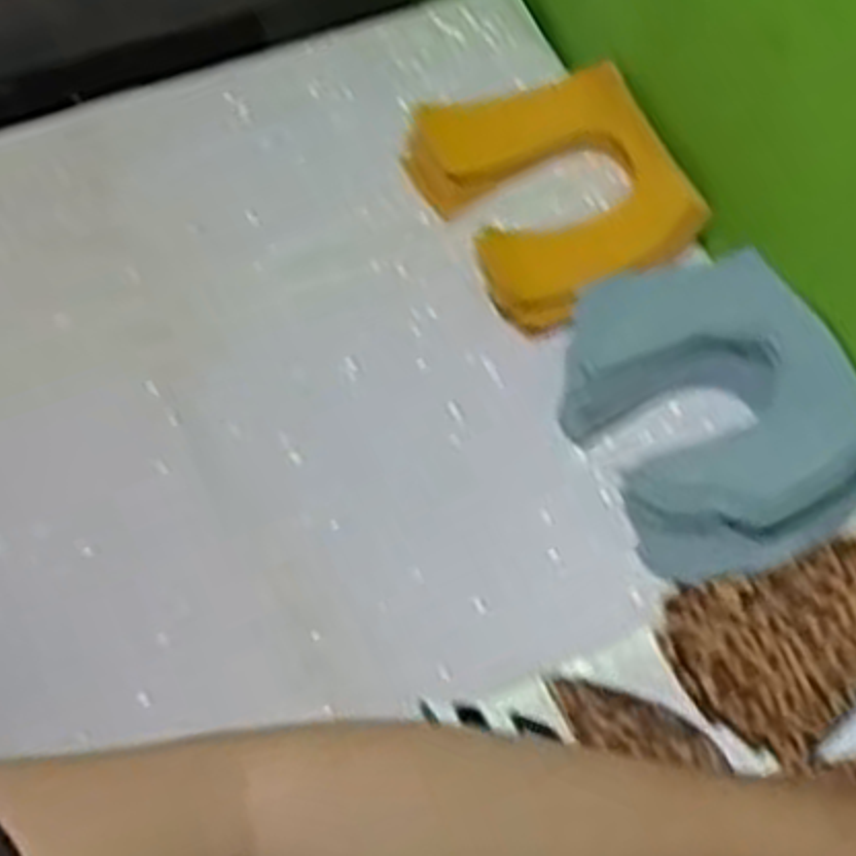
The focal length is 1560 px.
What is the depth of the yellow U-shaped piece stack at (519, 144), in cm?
84.6
